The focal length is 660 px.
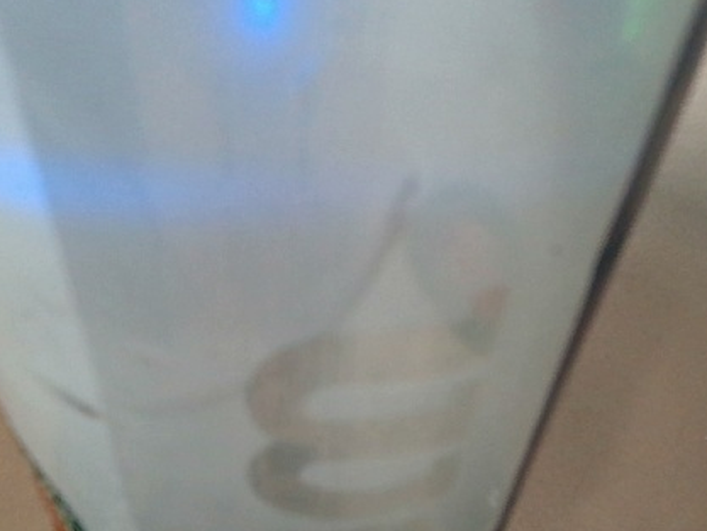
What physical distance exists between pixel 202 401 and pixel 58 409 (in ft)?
0.057

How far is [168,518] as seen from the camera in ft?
0.250

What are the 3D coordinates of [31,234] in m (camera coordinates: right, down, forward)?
(-0.031, -0.003, 0.063)

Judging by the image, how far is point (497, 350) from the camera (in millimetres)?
170

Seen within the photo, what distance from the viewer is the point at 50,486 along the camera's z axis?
8.2 cm

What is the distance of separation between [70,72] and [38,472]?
5.5 cm

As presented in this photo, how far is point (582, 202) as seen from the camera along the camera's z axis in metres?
0.179

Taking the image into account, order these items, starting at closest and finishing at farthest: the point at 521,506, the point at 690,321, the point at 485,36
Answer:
the point at 485,36 → the point at 521,506 → the point at 690,321

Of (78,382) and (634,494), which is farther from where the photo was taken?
(634,494)

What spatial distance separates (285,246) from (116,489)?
3.8cm

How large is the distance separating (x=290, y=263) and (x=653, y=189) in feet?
1.198

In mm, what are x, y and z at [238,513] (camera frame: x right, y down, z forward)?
(-14, 29, 75)

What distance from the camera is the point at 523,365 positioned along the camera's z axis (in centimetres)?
17.7

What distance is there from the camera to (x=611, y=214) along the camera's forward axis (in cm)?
18.1

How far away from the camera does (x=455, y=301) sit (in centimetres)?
7.1

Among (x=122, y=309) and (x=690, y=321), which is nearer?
(x=122, y=309)

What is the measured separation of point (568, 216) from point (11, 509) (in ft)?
0.594

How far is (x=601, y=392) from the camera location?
25.7 centimetres

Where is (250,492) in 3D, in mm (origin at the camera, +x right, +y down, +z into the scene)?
(-12, 27, 74)

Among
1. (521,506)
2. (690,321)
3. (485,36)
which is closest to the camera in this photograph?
(485,36)

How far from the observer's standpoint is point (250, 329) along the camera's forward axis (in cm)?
6.6
